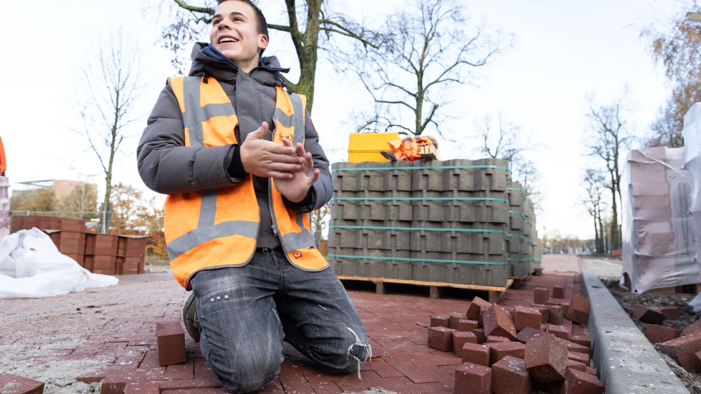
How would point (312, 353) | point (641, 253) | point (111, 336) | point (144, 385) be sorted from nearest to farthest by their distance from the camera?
1. point (144, 385)
2. point (312, 353)
3. point (111, 336)
4. point (641, 253)

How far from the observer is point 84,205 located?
1144 inches

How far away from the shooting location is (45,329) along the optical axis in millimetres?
3398

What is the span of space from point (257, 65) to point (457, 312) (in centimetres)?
317

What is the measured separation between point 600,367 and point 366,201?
385 centimetres

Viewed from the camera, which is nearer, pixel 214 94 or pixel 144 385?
pixel 144 385

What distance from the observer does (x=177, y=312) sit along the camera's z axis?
425 centimetres

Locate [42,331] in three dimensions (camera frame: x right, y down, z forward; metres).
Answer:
(-2.19, 0.95, 3.30)

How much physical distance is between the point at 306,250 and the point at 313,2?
360 inches

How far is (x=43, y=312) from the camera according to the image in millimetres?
4426

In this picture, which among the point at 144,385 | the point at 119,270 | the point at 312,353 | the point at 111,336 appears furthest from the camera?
the point at 119,270

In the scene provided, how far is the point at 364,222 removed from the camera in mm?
6043

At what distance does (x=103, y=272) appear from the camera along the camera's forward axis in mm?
9234

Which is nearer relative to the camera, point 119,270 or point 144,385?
point 144,385

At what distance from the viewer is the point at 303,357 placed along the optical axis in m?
2.75

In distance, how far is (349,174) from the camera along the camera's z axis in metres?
6.16

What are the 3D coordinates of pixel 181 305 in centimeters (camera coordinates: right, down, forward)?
(-171, 110, 470)

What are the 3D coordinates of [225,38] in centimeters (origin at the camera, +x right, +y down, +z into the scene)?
(-71, -90, 266)

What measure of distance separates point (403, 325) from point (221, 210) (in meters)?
2.12

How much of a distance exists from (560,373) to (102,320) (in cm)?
343

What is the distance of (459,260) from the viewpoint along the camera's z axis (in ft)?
18.2

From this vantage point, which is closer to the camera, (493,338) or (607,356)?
(607,356)

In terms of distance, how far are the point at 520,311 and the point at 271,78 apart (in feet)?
7.39
